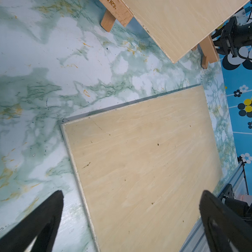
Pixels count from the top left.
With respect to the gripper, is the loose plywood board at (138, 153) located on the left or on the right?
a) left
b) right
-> b) right
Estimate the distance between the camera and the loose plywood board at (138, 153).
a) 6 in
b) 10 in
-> b) 10 in
